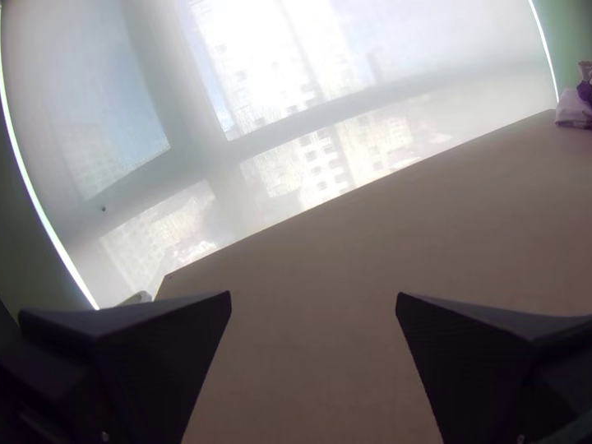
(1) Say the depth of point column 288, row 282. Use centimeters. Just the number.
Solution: 32.2
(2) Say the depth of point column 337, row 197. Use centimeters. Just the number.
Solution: 49.0
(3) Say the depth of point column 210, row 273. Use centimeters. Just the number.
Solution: 42.1
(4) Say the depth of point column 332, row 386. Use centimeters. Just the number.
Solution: 17.9
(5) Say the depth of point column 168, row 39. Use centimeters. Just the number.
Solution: 52.7
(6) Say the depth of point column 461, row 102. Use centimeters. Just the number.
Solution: 68.8
